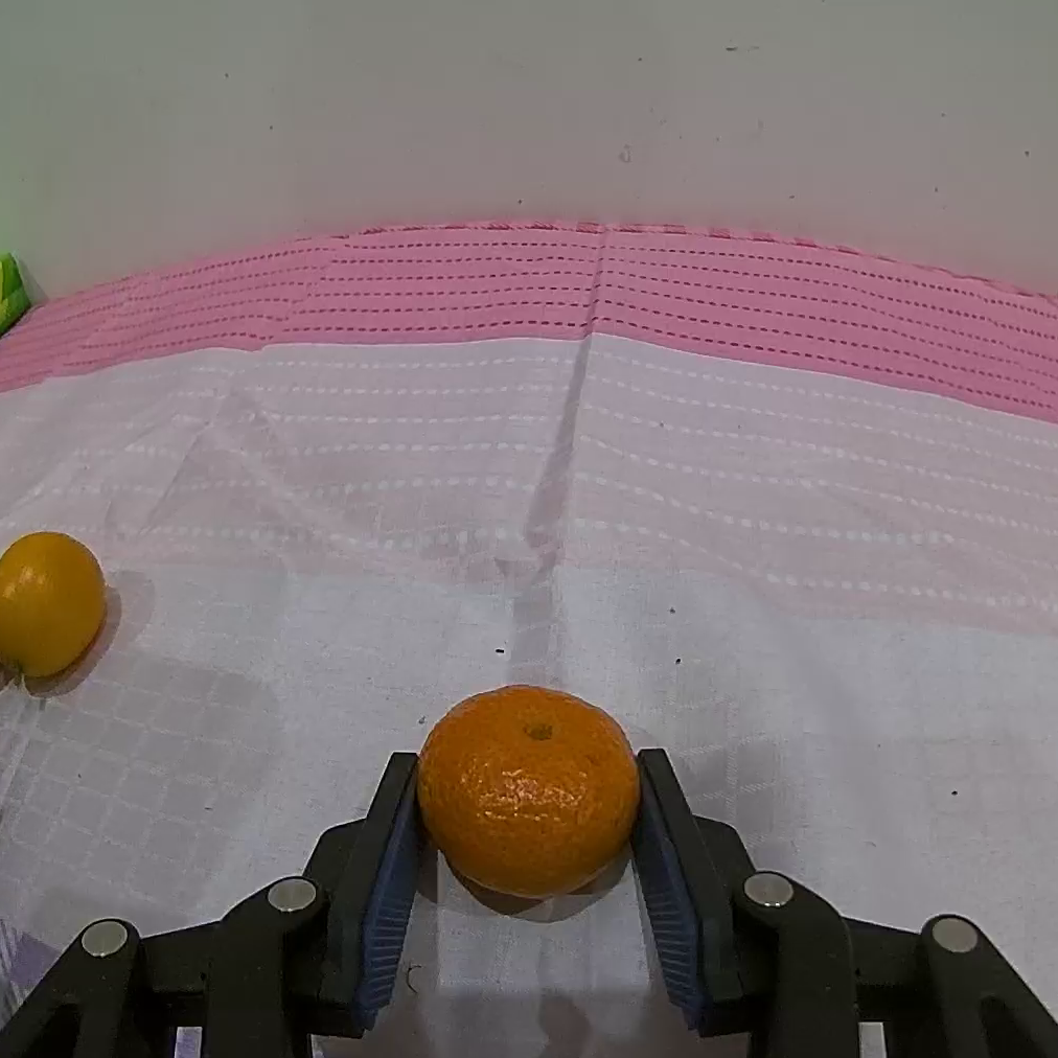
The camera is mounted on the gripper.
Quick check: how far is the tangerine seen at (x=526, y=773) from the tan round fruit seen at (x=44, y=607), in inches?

5.3 in

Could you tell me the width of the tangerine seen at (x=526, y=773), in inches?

1.4 in

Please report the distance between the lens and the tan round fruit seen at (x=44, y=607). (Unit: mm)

136 mm

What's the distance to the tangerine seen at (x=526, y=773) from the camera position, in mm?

96 mm

